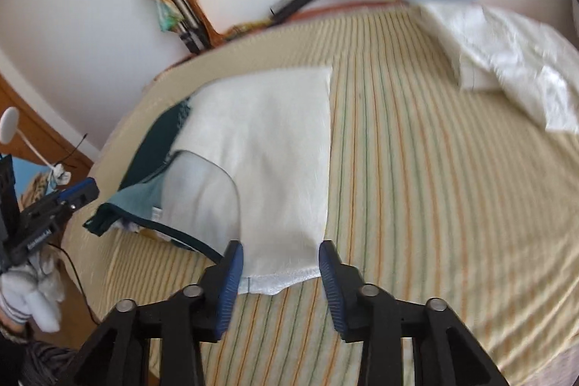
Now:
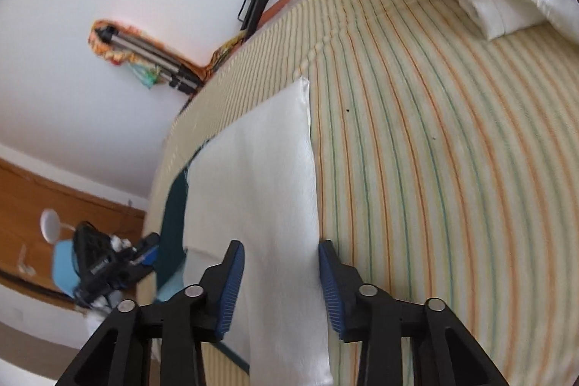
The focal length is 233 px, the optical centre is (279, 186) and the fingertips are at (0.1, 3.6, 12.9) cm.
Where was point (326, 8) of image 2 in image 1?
[356, 32]
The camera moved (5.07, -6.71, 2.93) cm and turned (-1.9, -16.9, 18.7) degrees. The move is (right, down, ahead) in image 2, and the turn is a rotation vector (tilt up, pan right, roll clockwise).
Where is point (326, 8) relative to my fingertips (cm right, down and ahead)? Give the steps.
Match in image 1: (356, 32)
Lens distortion: too large to triangulate
Depth: about 19.5 cm
Right of the camera: about 5.0 cm
Down from the camera: about -19.3 cm
From the fingertips = (right, down, depth) - fingertips = (5.0, -19.3, 19.5) - (0.1, 3.6, 12.9) = (4.9, -22.9, 6.6) cm
Between the fingers? no
